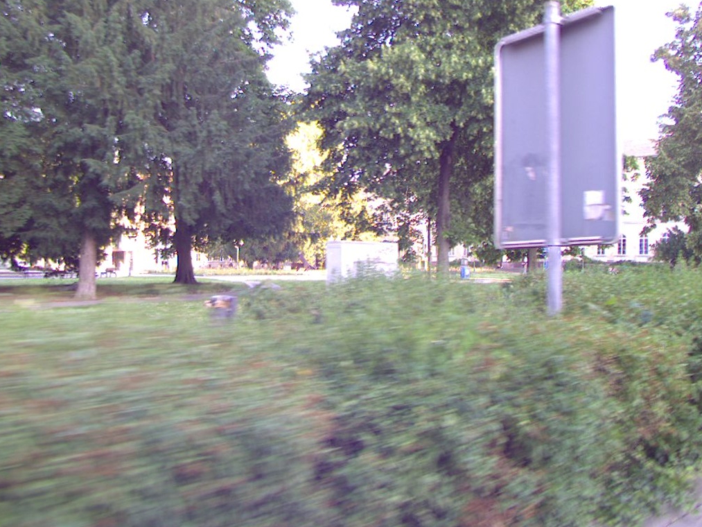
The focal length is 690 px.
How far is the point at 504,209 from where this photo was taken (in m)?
5.67

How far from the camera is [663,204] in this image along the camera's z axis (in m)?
34.7

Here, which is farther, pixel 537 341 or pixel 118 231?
pixel 118 231

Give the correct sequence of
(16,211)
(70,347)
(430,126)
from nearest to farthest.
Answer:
(70,347) < (430,126) < (16,211)

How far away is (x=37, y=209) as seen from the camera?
19218 mm

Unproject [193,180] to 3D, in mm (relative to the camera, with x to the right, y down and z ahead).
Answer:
(-4198, -2114, 17899)

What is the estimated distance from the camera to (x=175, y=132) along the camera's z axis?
18.2 metres

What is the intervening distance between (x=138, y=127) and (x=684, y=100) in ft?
90.6

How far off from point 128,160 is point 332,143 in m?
5.76

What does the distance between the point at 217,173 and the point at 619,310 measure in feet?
47.2

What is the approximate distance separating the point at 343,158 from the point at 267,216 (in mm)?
2847

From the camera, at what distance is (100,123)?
18661mm

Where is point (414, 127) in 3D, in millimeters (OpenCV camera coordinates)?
(1380, -2991, 15933)

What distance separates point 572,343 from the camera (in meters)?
3.87

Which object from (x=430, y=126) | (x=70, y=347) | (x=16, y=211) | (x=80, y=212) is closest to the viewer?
(x=70, y=347)

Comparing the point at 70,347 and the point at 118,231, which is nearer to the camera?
the point at 70,347

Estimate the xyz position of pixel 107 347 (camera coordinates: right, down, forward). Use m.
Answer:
(-3.64, 1.21, 9.90)

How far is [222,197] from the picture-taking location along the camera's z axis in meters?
20.3

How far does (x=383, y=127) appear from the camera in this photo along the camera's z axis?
16427mm

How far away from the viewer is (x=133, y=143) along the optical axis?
707 inches

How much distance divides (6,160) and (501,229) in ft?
54.3

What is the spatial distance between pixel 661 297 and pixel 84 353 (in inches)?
280
